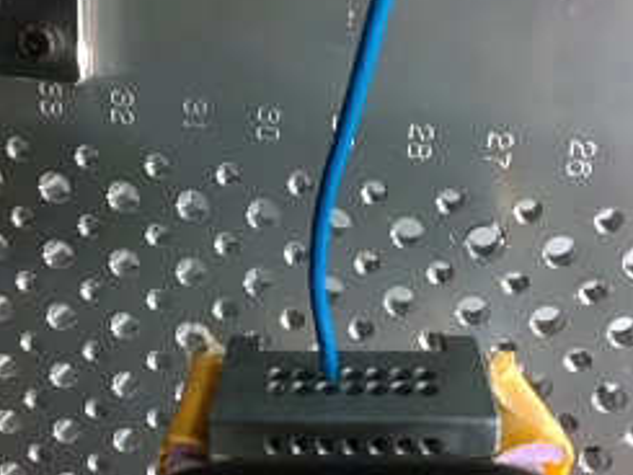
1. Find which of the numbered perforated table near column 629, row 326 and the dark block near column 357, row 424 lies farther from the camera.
numbered perforated table
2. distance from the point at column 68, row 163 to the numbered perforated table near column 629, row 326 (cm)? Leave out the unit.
15.9
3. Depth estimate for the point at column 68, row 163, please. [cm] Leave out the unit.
22.0
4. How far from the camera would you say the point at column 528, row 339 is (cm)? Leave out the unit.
21.0
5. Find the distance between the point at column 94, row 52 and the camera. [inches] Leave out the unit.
8.2
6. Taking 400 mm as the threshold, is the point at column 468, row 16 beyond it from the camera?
Nope.
